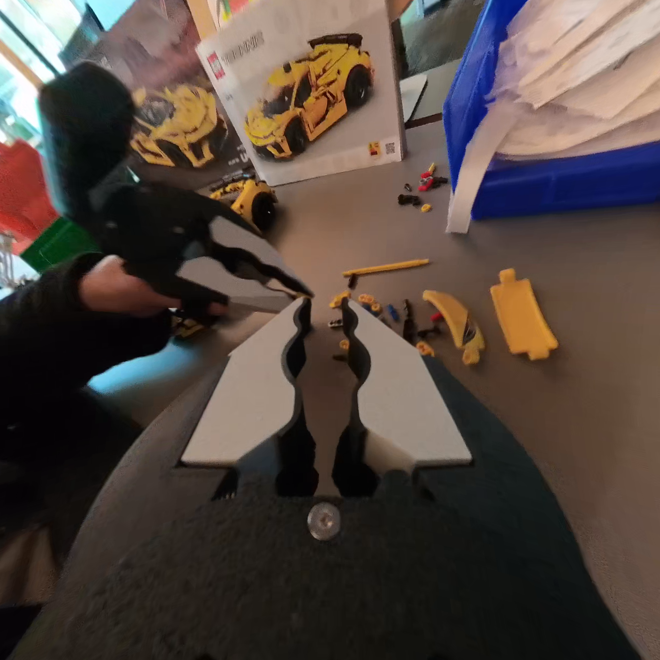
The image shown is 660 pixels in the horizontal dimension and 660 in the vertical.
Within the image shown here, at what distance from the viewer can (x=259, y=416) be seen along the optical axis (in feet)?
0.241

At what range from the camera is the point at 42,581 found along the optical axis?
0.801 ft

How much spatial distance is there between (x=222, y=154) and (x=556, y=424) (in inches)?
27.71

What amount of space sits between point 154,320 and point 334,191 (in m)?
0.289

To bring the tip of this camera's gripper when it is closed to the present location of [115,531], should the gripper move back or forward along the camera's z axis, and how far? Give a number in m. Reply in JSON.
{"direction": "back", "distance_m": 0.100}

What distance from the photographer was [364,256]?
0.972 feet

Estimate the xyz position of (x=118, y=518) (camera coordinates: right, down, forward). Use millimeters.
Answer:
(-41, 36, 54)

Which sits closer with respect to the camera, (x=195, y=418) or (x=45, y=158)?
(x=195, y=418)

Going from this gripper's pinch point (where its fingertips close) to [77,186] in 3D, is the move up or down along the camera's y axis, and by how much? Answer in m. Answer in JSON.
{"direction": "up", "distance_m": 0.070}

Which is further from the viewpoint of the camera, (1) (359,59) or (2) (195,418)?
(1) (359,59)

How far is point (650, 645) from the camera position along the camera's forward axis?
4.23 inches

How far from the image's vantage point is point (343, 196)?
379 mm

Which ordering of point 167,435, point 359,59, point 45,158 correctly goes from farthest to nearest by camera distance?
point 359,59 → point 45,158 → point 167,435

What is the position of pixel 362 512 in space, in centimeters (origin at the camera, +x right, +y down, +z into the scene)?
(0.6, 3.3, 5.1)

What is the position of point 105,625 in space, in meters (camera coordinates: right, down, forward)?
(-0.031, 0.041, 0.039)

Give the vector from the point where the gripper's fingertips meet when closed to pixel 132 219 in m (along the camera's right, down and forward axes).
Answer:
(-0.143, -0.066, 0.049)

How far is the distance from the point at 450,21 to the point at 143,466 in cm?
369.9

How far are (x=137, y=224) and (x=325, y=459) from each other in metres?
0.219

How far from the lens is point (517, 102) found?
0.226 metres

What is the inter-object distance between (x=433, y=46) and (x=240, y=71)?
284.1cm

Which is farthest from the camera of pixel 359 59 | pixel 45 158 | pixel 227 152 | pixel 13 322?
pixel 227 152

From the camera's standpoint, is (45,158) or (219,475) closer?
(219,475)

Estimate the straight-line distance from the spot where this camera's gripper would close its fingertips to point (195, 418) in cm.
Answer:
9.5

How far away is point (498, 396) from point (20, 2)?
766.3 centimetres

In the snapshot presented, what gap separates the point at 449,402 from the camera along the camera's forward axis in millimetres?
78

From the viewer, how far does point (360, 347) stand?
0.328 ft

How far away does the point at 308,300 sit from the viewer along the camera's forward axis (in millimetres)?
136
